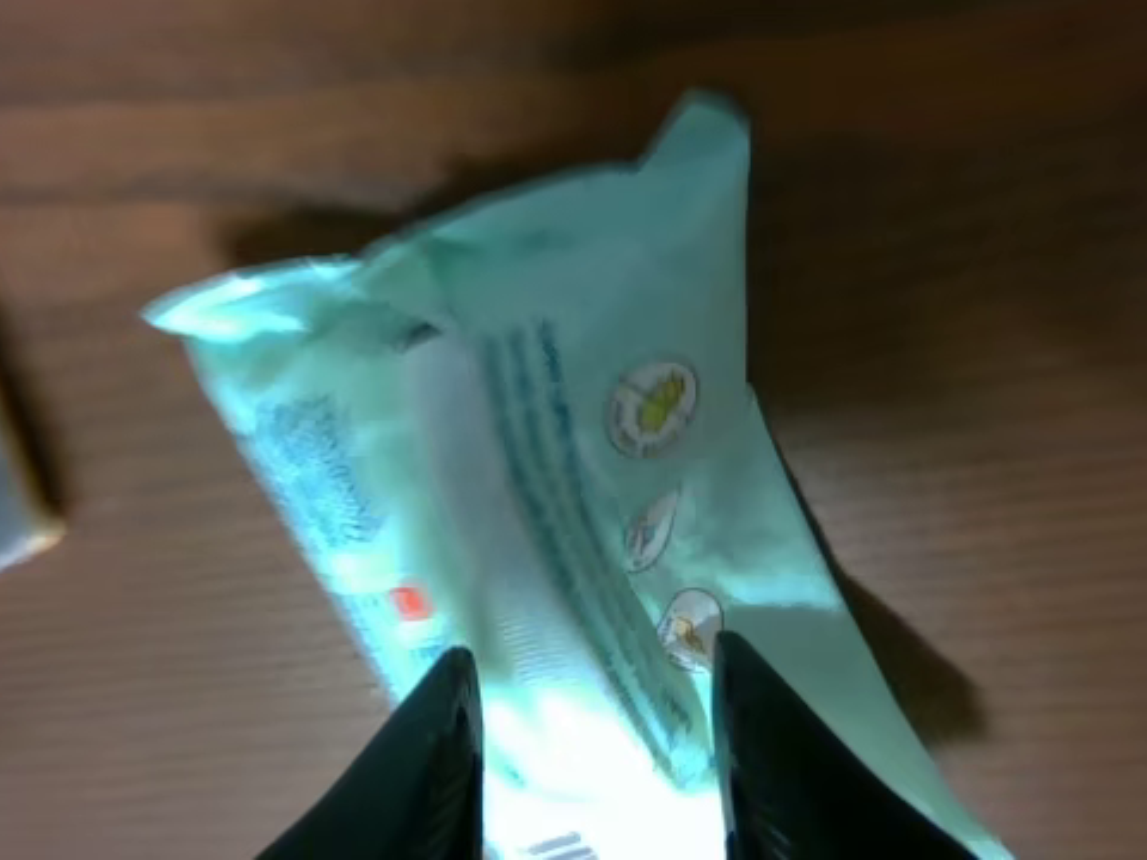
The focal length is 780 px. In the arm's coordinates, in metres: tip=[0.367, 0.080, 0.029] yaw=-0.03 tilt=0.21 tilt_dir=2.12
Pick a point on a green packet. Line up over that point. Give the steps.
Green packet: pixel (476, 385)
Going straight down, the gripper lands at: (589, 628)
Gap right in the picture ≈ -0.016 m
Gap up in the picture ≈ 0.036 m
Picture right, in the arm's axes = (cos(yaw), sin(yaw)) = (cos(-0.03), sin(-0.03)) = (1.000, -0.030)
Picture up, in the arm's axes = (-sin(yaw), cos(yaw)) = (0.030, 1.000)
Move = gap right × picture right + gap up × picture up = -0.016 × (1.000, -0.030) + 0.036 × (0.030, 1.000) = (-0.015, 0.036) m
Target = tip + move = (0.367, 0.080) + (-0.015, 0.036) = (0.352, 0.116) m
Distance to move = √((-0.015)² + 0.036²) = 0.039 m
Already lined up (within 0.02 m)? 0.039 ≥ 0.02, so no
